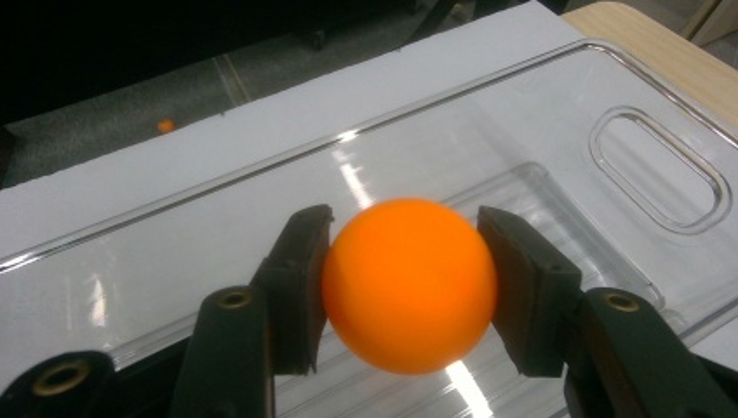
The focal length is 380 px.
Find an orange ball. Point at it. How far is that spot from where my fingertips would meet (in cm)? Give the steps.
Where the fingertips would meet: pixel (398, 231), depth ≈ 11.2 cm
Orange ball: pixel (408, 269), depth ≈ 7.8 cm
Forward = object depth − fingertip depth = 7.8 − 11.2 = -3.4 cm
Right of the fingertips ≈ -0.1 cm
Down from the fingertips ≈ 0.6 cm
Distance = √(forward² + right² + down²) = √((-3.4)² + (-0.1)² + 0.6²) = 3.5 cm
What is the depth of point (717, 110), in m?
0.256
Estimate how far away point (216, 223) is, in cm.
19.1
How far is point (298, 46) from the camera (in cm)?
130.7
